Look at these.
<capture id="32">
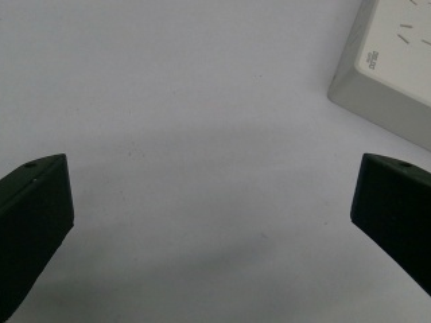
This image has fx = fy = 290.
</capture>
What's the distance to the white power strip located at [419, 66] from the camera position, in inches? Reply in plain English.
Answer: It's roughly 6.4 inches from the lens.
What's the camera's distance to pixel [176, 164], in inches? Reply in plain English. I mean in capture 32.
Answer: It's about 5.2 inches away.
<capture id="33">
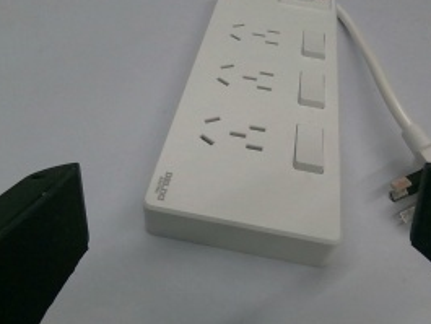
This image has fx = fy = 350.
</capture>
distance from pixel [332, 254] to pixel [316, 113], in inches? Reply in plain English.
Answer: Close to 2.9 inches.
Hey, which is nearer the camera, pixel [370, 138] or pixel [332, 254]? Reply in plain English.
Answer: It's pixel [332, 254].
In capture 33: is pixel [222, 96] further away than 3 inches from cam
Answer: yes
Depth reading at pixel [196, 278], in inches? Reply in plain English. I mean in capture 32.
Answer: Close to 4.4 inches.
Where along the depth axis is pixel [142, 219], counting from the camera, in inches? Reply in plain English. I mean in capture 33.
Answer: I'd estimate 6.8 inches.
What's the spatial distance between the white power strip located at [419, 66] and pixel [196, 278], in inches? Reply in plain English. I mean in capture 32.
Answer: 6.2 inches
